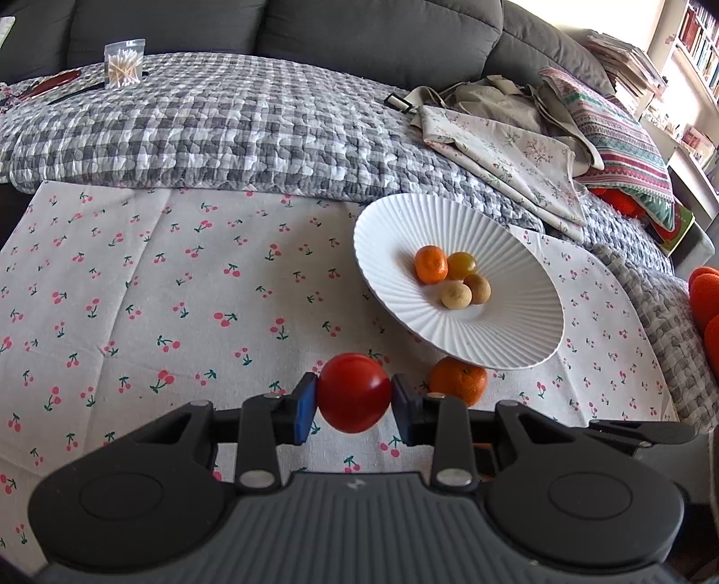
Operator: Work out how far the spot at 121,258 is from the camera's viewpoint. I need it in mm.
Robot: 239 mm
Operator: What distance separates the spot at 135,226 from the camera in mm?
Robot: 266 mm
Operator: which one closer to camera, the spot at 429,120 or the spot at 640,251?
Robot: the spot at 429,120
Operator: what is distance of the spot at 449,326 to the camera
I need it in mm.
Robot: 265 mm
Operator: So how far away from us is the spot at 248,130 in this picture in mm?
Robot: 323 mm
